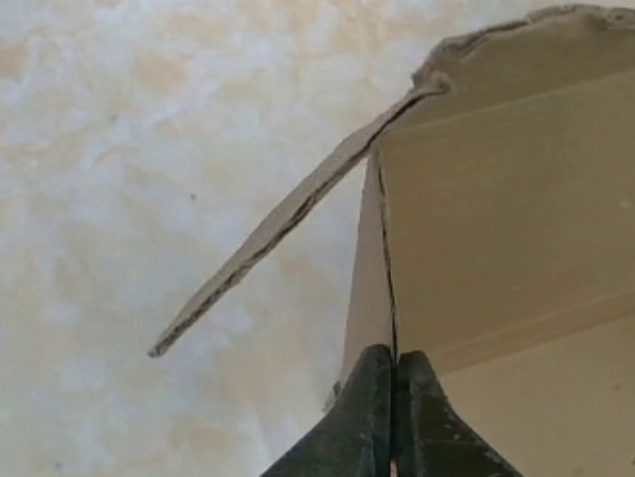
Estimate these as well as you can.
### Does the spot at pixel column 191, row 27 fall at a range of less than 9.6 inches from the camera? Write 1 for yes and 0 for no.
0

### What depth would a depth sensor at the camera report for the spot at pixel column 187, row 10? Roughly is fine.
Around 16 inches.

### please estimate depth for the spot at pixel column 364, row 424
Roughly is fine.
Around 4 inches.

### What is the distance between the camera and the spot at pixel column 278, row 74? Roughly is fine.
Around 16 inches.

